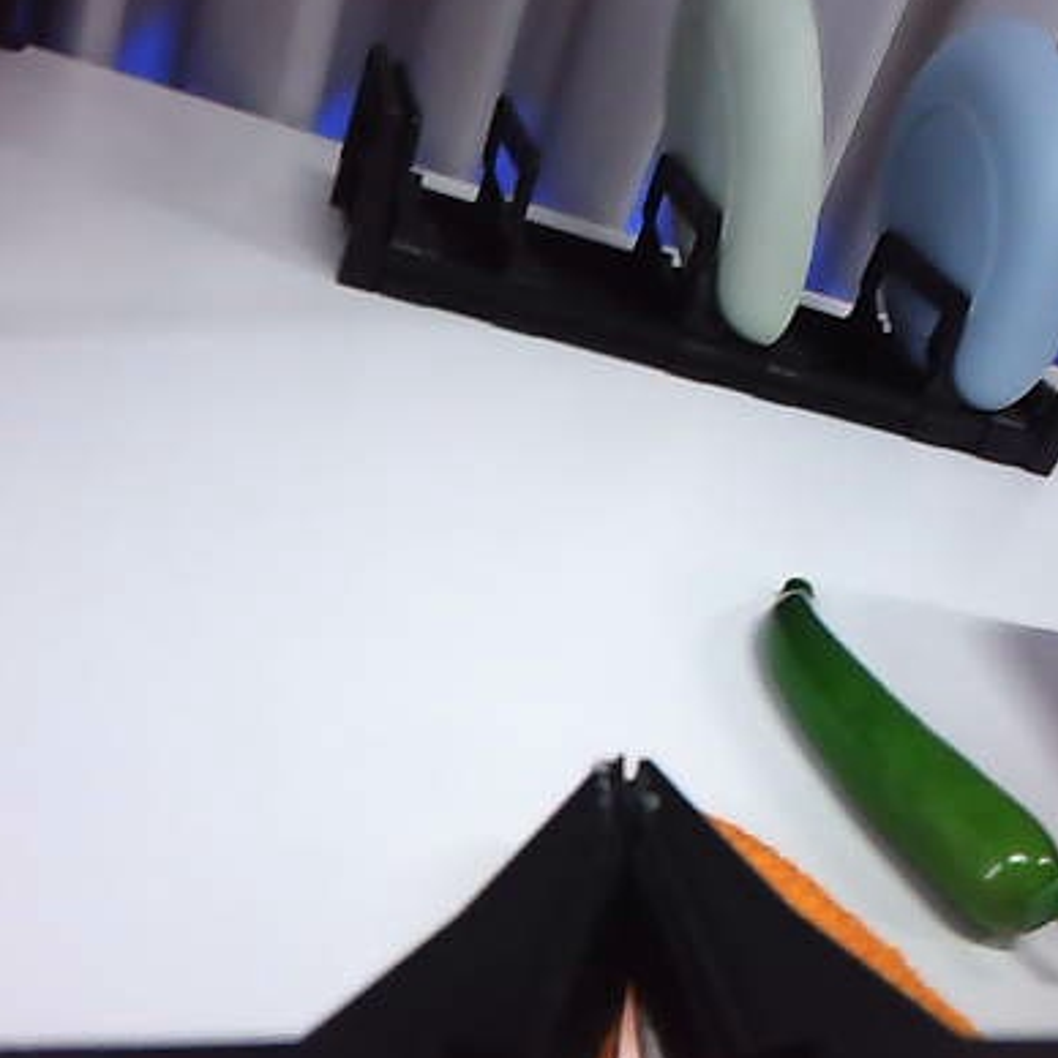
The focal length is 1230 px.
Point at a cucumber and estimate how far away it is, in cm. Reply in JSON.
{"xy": [912, 770], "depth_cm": 34.4}
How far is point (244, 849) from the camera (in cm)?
26.5
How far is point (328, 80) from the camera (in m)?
0.718
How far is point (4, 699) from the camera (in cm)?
27.4
